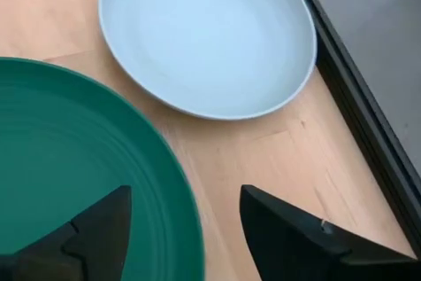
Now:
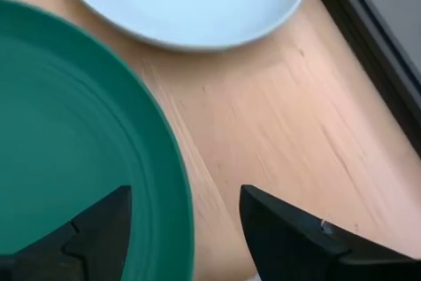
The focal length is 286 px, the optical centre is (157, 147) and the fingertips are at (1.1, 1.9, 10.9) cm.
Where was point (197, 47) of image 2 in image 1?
[215, 118]
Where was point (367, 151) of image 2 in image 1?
[354, 214]
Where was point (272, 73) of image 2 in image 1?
[277, 138]
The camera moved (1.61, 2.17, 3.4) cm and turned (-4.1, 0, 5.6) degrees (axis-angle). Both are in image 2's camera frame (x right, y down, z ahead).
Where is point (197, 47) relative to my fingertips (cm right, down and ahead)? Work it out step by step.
Same point in image 1: (215, 118)
Lens distortion: small
Without the rotation = (215, 118) rotated by (4.1, 0, -5.6) degrees = (211, 92)
Shift in y = 92 - 47 = 45 px
Pixels from centre = 92 - 147 = -55 px
Depth = (focal length * move down - pixels from centre * move ahead) / shift = (286 * 2.17 - (-55) * 3.4) / 45 = (620.62 - (-187)) / 45 = 807.62 / 45 = 17.9 cm
Right of the camera = (x - centre x) * depth / focal length = (197 - 157) * 17.9 / 286 = 2.5 cm
Down from the camera = (y - centre y) * depth / focal length = (47 - 147) * 17.9 / 286 = -6.3 cm
Offset = (right, down, depth) - fingertips = (2.5, -6.3, 17.9) - (1.1, 1.9, 10.9) = (1.4, -8.2, 7.0) cm
Between the fingers? no
